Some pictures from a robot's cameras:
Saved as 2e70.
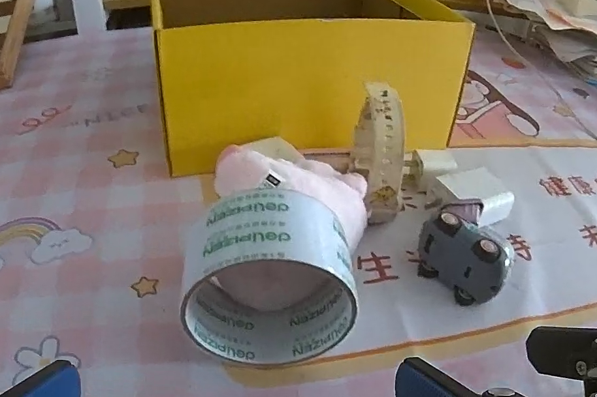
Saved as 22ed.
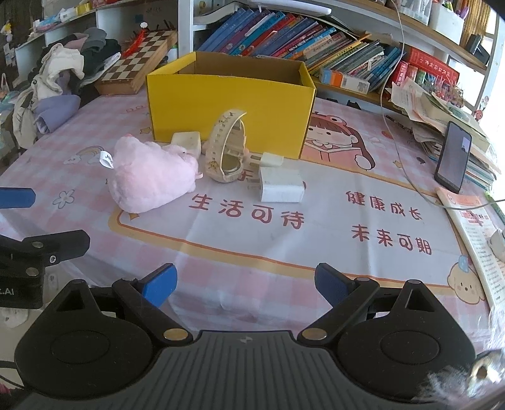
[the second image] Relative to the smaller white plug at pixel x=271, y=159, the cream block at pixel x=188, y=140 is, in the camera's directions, 11 cm to the left, 3 cm up and 1 cm forward.
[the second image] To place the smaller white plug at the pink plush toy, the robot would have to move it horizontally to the left in the image.
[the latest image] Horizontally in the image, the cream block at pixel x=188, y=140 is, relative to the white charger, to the left.
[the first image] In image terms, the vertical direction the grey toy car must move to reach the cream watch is up.
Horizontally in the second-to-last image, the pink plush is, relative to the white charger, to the left.
